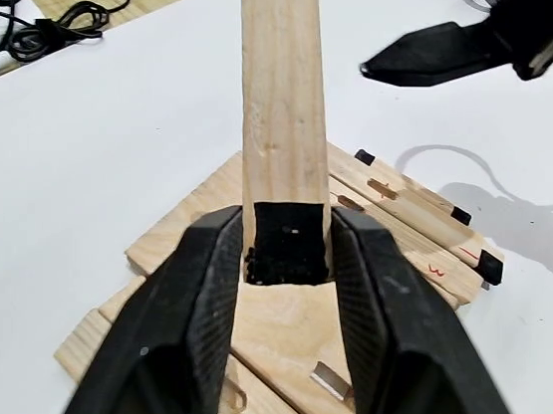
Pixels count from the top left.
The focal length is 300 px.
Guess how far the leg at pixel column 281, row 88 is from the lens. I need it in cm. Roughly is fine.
roughly 11 cm
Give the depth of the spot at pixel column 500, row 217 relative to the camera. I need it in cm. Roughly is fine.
roughly 32 cm
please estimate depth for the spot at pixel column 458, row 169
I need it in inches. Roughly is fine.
roughly 14 in
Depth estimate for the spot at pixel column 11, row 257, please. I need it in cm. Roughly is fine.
roughly 26 cm
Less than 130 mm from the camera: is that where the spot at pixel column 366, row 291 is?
yes
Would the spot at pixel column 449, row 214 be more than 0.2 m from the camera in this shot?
yes
